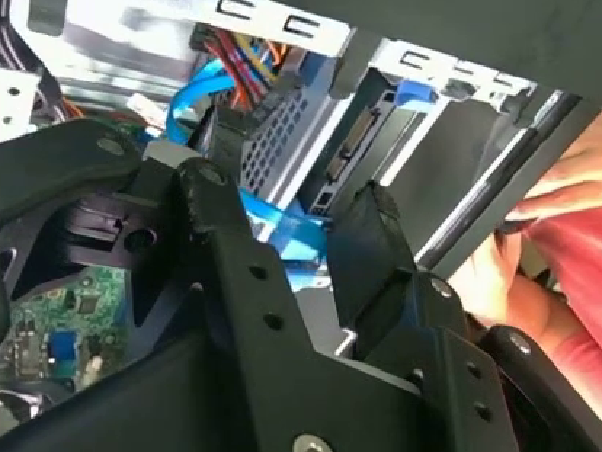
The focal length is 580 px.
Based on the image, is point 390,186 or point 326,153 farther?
point 390,186

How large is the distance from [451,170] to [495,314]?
1.433 feet

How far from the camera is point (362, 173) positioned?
25.6cm

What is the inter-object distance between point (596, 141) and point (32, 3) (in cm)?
50.5

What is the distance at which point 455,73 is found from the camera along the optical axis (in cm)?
21.0

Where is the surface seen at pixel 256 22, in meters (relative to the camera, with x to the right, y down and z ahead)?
(-0.013, -0.059, 0.164)

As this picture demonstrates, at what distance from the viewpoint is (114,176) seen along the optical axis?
0.327ft

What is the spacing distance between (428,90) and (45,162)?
170mm

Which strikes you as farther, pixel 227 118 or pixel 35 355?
pixel 35 355

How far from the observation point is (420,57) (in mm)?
197

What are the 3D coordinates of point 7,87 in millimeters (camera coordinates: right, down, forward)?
(-83, -39, 155)

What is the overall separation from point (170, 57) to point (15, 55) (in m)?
0.177

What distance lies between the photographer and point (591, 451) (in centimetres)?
9.7

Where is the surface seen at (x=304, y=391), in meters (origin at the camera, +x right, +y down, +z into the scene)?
(0.000, 0.020, 0.072)

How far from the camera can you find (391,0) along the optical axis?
6.77 inches

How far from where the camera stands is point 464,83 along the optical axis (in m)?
0.231

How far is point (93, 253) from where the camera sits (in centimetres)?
10.6

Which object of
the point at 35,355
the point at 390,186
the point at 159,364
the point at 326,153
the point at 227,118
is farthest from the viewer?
the point at 35,355

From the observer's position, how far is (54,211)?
0.090 m

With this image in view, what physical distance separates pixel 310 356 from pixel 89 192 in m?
0.047

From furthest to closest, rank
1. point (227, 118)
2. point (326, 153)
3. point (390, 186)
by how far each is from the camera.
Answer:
1. point (390, 186)
2. point (326, 153)
3. point (227, 118)

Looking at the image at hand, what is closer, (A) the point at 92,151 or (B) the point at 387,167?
(A) the point at 92,151

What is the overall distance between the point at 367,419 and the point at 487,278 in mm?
554
